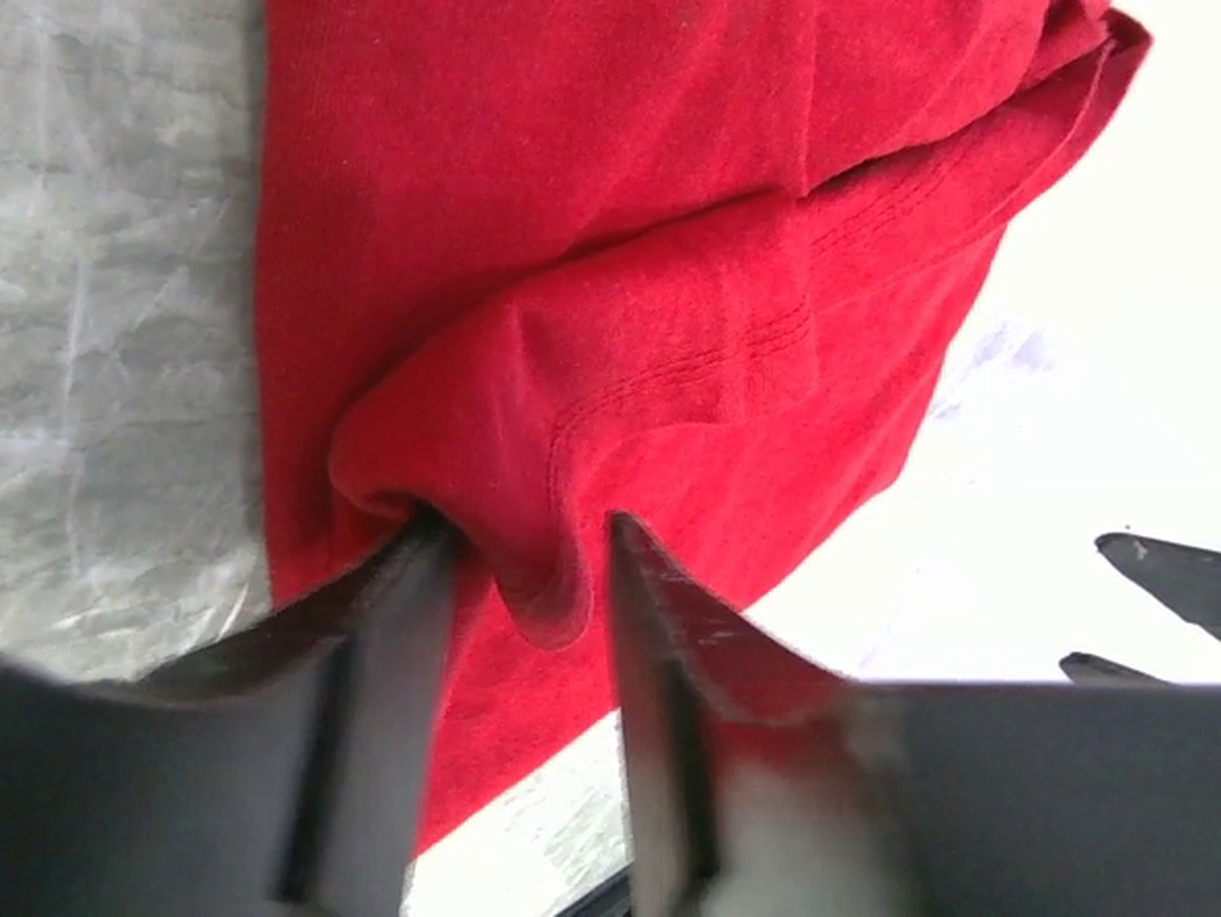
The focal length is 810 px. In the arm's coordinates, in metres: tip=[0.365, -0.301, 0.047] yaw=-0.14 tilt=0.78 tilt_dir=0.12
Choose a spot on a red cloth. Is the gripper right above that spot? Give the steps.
Red cloth: pixel (638, 212)
Spot straight below the gripper: (528, 524)
Error right in the picture ≈ 0.043 m
Error up in the picture ≈ 0.042 m
Picture right, in the arm's axes = (cos(yaw), sin(yaw)) = (cos(-0.14), sin(-0.14)) = (0.990, -0.140)
Picture up, in the arm's axes = (-sin(yaw), cos(yaw)) = (0.140, 0.990)
Move = error right × picture right + error up × picture up = 0.043 × (0.990, -0.140) + 0.042 × (0.140, 0.990) = (0.048, 0.036) m
Target = tip + move = (0.365, -0.301) + (0.048, 0.036) = (0.413, -0.265) m
Length of the move = √(0.048² + 0.036²) = 0.060 m
Lined up (within 0.02 m)? 0.060 ≥ 0.02, so no
